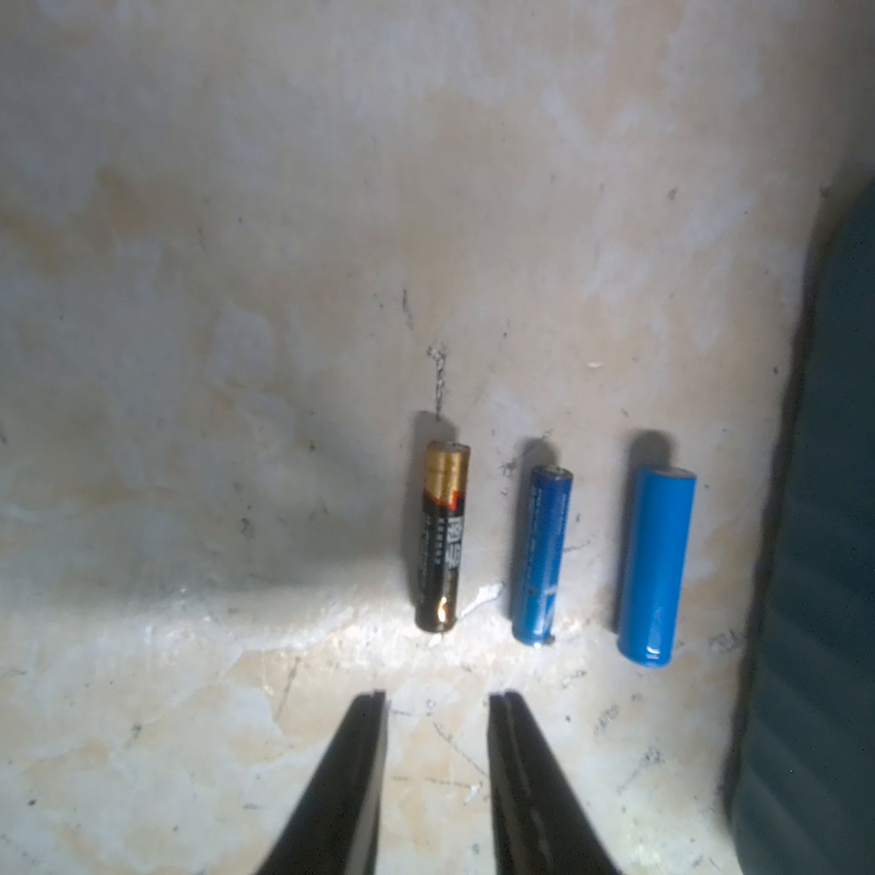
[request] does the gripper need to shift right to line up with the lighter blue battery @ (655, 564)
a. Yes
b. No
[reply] a
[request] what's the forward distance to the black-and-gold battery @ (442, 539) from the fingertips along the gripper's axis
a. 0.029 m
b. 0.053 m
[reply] a
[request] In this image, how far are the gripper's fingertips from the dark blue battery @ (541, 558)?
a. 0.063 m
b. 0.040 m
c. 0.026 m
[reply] b
